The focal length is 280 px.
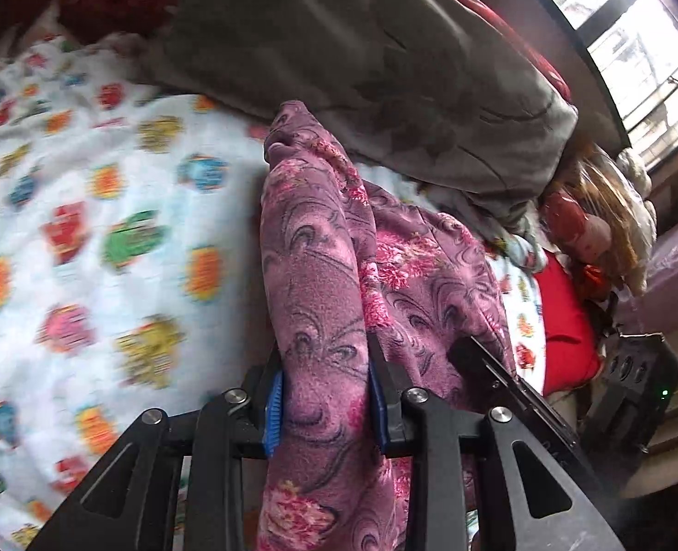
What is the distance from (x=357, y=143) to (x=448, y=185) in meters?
0.126

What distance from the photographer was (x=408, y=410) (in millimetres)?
75

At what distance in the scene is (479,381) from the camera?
0.154 meters

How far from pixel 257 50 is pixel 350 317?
0.949 ft

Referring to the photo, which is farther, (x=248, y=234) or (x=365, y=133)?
(x=365, y=133)

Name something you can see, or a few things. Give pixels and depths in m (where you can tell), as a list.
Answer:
- patterned bedsheet (86,188)
- grey pillow (386,72): 0.246 m

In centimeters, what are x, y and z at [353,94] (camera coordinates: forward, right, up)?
(26.3, 1.7, 19.5)

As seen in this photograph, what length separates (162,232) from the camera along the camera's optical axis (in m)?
0.179

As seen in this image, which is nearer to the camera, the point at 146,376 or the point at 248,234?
the point at 146,376

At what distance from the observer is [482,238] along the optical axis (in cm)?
36.4

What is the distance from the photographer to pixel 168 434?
64 millimetres

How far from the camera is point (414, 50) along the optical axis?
0.757 ft

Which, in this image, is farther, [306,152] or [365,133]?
[365,133]

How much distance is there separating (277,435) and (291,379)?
0.83 inches

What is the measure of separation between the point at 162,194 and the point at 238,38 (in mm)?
190

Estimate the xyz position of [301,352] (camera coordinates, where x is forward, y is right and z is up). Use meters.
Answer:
(0.097, -0.013, -0.027)

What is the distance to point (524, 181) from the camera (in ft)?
1.026

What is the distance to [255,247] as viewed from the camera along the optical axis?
0.690ft
